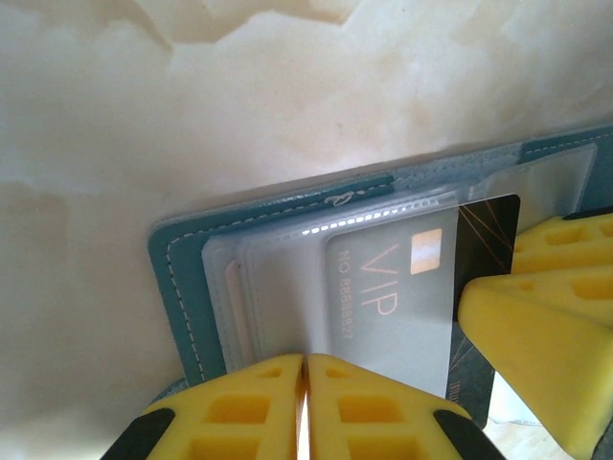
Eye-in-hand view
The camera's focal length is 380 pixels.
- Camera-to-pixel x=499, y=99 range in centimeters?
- about 9.8 centimeters
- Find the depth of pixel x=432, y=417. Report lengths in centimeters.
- about 6.1 centimeters
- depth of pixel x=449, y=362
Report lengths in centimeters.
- about 11.4 centimeters
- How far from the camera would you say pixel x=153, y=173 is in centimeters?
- about 7.3 centimeters
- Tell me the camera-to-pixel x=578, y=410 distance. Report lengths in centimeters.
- about 7.6 centimeters
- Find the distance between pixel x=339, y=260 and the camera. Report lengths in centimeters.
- about 8.8 centimeters
